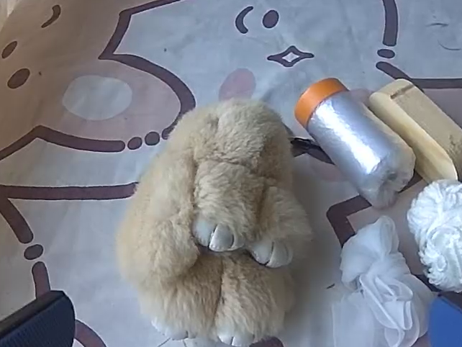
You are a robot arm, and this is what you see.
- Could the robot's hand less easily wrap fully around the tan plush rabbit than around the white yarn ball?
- Yes
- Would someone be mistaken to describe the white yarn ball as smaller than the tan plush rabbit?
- No
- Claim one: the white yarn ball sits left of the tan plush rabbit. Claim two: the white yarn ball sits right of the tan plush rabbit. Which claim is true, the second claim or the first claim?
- The second claim
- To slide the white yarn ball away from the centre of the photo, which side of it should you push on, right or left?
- Left
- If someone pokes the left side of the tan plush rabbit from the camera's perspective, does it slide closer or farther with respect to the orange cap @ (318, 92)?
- Closer
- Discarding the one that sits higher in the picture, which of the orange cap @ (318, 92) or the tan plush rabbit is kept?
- The tan plush rabbit
